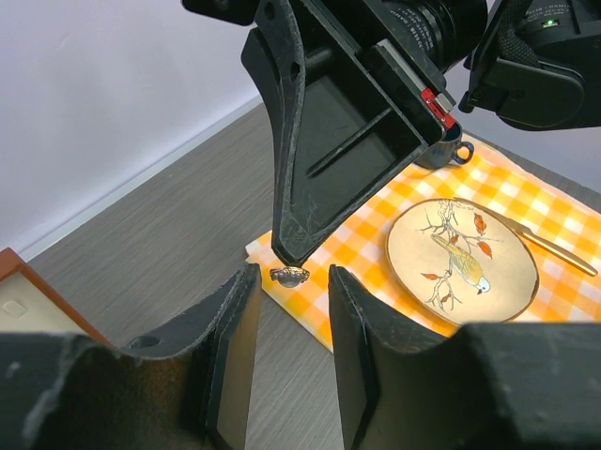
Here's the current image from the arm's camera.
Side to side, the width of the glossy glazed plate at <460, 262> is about 19.3 centimetres.
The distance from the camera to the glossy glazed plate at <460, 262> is 50.3 centimetres.
